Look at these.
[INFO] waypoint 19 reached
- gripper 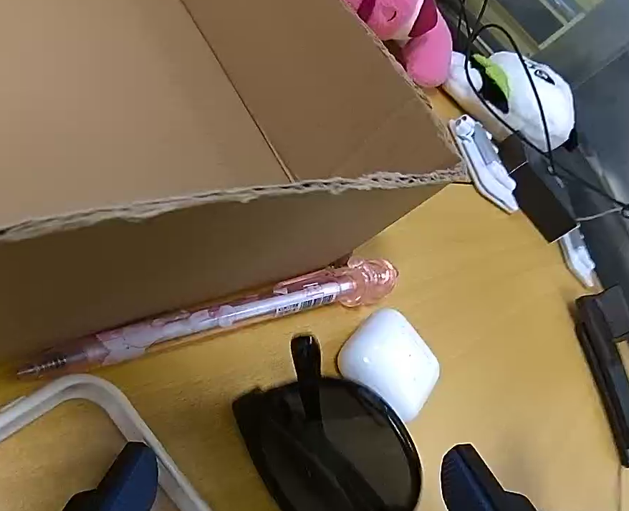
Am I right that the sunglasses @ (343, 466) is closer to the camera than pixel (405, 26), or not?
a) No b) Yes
b
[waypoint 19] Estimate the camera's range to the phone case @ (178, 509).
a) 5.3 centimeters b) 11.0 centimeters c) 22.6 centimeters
b
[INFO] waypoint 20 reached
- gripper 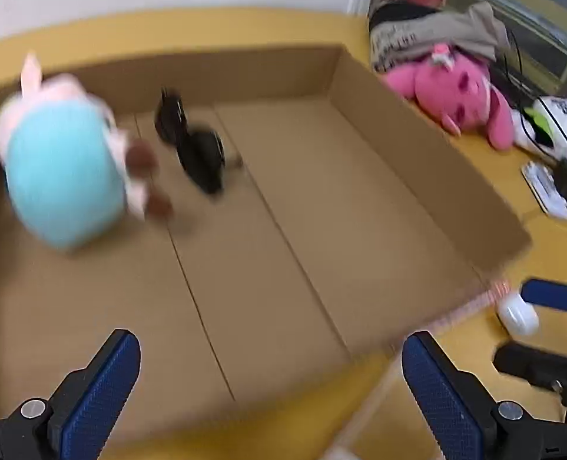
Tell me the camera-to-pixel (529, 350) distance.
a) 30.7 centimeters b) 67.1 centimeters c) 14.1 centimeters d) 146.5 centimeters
c
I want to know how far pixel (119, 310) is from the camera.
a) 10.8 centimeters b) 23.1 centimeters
b
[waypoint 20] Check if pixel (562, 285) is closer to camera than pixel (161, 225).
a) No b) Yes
b
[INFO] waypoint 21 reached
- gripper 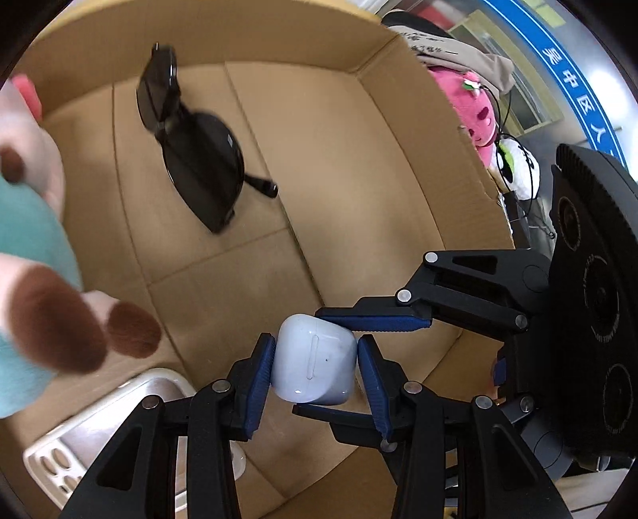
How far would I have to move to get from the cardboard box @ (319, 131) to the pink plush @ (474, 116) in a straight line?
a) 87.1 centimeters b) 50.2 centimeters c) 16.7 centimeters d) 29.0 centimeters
d
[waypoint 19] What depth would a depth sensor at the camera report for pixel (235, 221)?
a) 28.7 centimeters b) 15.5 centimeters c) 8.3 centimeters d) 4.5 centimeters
c
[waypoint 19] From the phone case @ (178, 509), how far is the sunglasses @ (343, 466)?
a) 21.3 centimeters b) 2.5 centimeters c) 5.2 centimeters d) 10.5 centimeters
c
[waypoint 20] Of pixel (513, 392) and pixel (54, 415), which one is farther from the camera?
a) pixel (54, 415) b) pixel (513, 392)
b
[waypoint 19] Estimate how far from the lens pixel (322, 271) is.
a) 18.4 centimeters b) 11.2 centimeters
a
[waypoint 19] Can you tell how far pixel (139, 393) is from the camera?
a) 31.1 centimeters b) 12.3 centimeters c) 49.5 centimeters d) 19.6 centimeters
b
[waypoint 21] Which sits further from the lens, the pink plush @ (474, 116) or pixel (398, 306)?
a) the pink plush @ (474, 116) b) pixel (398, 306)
a
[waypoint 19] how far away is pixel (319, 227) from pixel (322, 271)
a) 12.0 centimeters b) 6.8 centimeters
b
